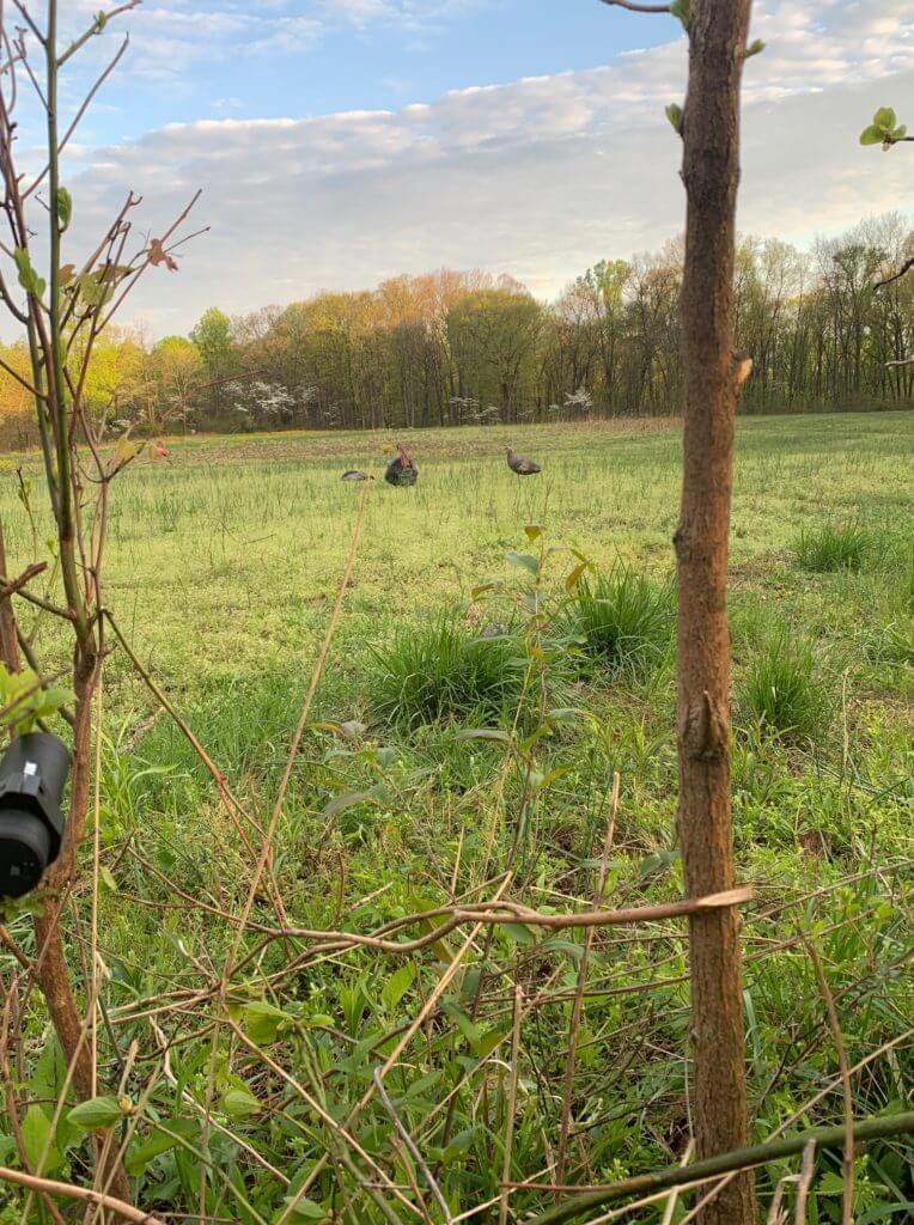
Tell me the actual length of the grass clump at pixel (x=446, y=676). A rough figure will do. Approx. 0.5 meters
